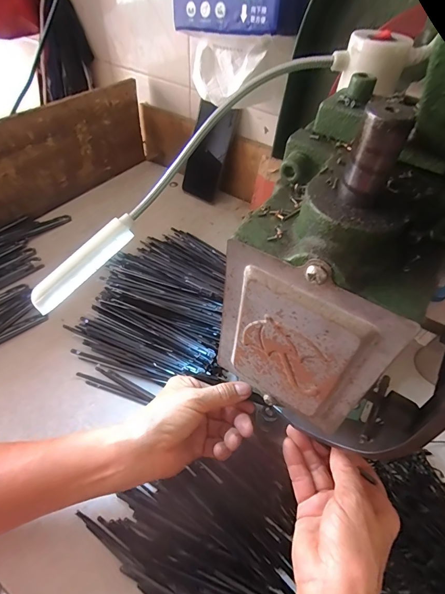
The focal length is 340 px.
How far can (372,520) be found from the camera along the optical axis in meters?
0.235

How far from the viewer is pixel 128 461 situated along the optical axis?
0.828ft

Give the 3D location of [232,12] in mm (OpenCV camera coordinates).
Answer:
(12, -333, 401)

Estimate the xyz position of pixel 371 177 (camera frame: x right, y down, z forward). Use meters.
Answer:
(0.060, -0.048, 0.138)

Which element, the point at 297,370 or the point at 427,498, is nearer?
the point at 297,370

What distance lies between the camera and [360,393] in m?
0.176

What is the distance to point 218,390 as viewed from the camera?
294 millimetres

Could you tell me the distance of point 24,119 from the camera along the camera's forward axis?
0.494 m

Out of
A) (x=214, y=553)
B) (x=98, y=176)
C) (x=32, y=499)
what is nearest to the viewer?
(x=32, y=499)

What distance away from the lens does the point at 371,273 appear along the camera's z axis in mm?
149

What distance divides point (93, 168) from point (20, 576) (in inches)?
23.14

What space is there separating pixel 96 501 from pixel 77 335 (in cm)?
18.9

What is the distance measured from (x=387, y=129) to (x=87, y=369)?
0.382 m

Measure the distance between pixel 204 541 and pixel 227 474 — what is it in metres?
0.059

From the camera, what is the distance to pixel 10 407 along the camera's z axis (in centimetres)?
36.7

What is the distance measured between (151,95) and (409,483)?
0.728 meters

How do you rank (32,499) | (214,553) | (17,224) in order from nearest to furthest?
(32,499) < (214,553) < (17,224)

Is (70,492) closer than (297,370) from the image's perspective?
No

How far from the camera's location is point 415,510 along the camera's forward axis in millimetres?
309

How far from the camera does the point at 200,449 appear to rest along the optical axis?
305 mm

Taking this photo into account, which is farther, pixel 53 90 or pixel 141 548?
pixel 53 90

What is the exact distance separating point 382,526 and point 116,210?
2.102 ft

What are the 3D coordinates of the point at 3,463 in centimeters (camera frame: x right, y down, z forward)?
(-16.5, 12.5, 25.3)
